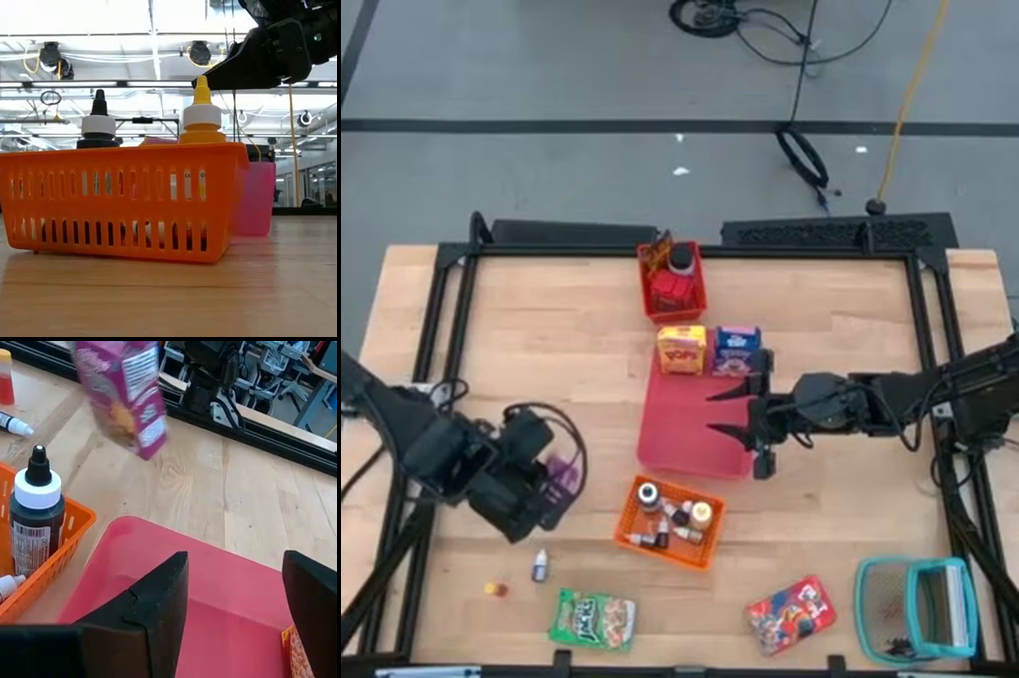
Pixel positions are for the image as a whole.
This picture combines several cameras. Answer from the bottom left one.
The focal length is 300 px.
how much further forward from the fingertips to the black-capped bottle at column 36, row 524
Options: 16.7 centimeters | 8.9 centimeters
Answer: 8.9 centimeters
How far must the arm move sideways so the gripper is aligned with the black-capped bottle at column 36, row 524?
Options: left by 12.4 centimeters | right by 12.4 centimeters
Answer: left by 12.4 centimeters
